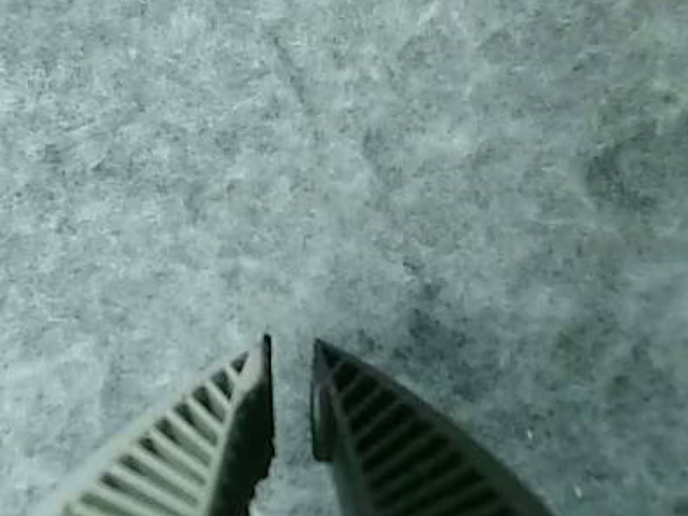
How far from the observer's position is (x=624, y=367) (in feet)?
0.478

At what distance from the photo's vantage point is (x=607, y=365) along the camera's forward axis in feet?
0.479

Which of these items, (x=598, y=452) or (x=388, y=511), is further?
(x=598, y=452)

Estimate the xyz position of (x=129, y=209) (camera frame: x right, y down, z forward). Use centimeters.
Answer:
(-4.4, -1.0, 16.1)

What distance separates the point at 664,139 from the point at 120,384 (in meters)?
0.117

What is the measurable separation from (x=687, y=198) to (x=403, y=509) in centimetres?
9.1

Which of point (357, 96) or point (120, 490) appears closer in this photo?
point (120, 490)

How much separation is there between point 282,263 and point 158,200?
0.095ft

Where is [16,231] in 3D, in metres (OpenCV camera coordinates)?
(-0.067, -0.005, 0.163)

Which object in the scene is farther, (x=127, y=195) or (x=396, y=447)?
(x=127, y=195)

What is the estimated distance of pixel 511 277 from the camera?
15.1 cm

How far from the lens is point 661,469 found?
0.142 meters

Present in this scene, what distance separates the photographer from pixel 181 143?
0.162 metres

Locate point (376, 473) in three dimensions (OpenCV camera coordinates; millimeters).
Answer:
(4, 28, 101)

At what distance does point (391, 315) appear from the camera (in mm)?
152

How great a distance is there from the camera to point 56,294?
0.159 metres

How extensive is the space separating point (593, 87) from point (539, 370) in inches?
2.24

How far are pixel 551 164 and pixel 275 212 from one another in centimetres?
5.5

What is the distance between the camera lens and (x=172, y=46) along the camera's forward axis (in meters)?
0.166

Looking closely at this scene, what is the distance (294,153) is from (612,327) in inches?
2.79

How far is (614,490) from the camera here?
0.142 metres
